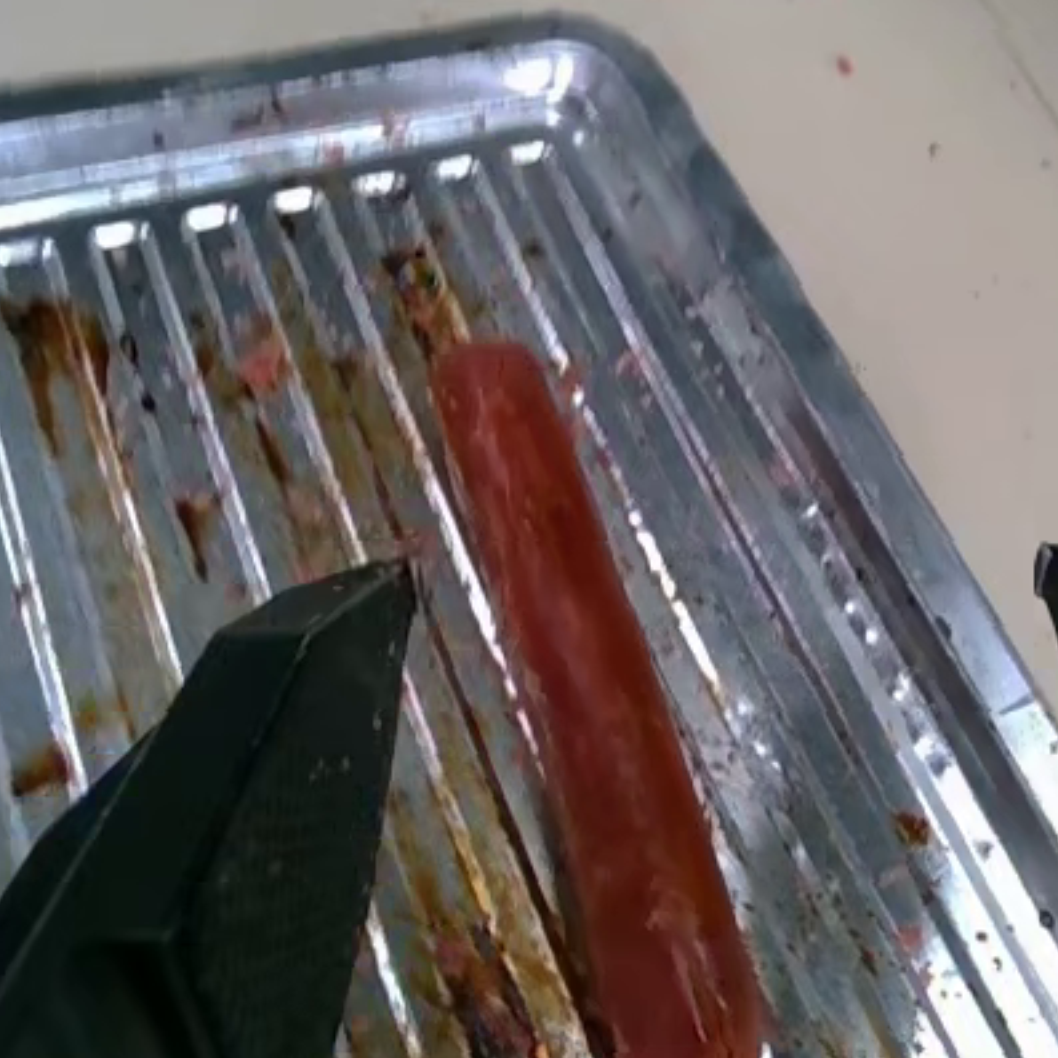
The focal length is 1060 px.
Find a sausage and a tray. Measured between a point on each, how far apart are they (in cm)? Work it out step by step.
Sausage: pixel (590, 710), depth: about 13.1 cm
Tray: pixel (81, 155), depth: about 15.5 cm
Difference across the image: about 10.9 cm
Depth difference = 15.5 - 13.1 = 2.4 cm
Distance = sqrt(difference across the image^2 + depth difference^2) = sqrt(10.9^2 + 2.4^2) = 11.2 cm
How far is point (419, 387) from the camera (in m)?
0.154
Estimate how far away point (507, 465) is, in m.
0.142
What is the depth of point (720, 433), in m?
0.159
